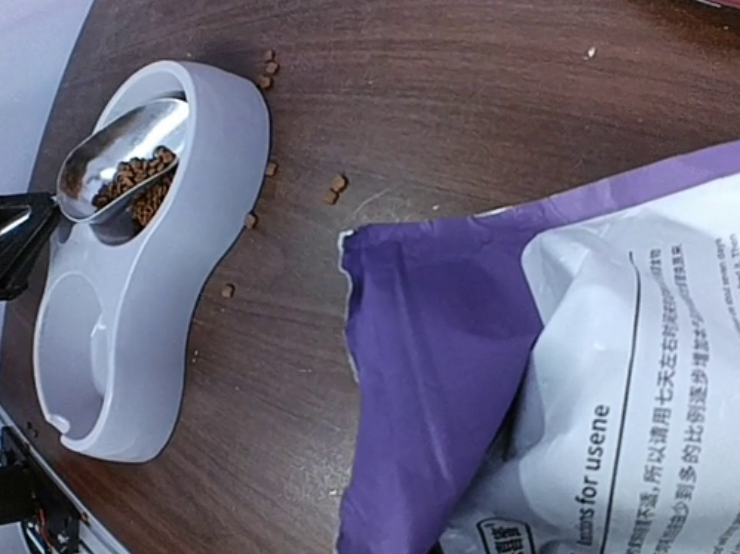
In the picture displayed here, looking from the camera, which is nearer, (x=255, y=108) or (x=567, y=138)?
(x=567, y=138)

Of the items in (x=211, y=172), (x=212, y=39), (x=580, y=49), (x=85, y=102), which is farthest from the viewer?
(x=85, y=102)

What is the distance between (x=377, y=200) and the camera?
26.6cm

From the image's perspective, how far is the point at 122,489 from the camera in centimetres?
35.7

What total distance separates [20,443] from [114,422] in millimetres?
303

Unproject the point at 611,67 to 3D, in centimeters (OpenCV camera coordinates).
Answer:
(11.6, -10.4, 21.1)

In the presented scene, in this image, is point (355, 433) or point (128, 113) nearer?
point (355, 433)

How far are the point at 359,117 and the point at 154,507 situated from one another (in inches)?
12.34

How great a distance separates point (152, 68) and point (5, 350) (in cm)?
42.8

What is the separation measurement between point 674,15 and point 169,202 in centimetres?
28.9

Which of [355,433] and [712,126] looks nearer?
[712,126]

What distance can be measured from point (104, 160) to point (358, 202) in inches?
7.32

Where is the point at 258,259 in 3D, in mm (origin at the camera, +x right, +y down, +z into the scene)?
(-68, -11, 302)

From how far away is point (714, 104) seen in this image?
0.607 feet

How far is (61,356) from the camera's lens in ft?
1.155

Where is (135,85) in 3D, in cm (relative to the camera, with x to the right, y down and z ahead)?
(-17.0, -13.9, 32.0)

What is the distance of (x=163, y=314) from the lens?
0.997 feet

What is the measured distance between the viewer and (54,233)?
1.102 feet

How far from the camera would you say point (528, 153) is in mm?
228

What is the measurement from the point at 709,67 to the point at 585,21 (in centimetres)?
6.8

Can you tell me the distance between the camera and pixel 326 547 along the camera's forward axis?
257 millimetres

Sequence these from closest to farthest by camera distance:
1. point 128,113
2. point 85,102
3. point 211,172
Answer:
1. point 211,172
2. point 128,113
3. point 85,102

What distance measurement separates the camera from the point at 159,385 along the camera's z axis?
31.4 cm
